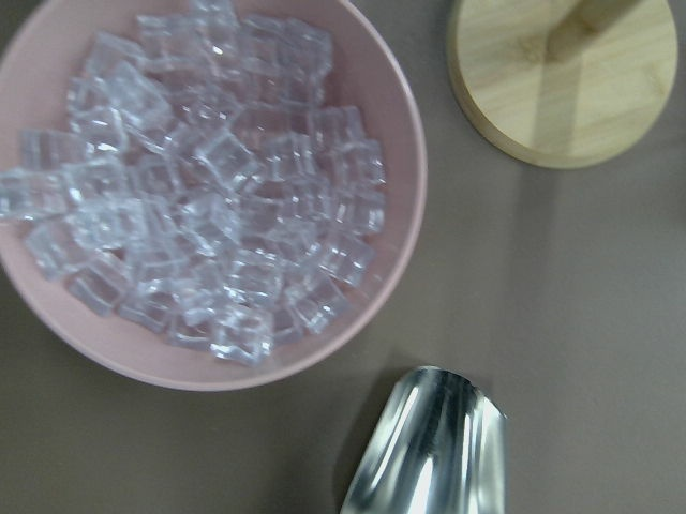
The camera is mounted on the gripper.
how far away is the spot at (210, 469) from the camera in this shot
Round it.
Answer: The spot at (210, 469) sits about 31 cm away.
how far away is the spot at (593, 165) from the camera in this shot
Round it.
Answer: The spot at (593, 165) sits about 32 cm away.
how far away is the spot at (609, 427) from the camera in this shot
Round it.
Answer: The spot at (609, 427) sits about 32 cm away.
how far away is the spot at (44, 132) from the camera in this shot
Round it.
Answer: The spot at (44, 132) sits about 26 cm away.
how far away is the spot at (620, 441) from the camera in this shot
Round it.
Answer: The spot at (620, 441) sits about 32 cm away.
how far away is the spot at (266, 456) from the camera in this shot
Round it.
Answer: The spot at (266, 456) sits about 31 cm away.
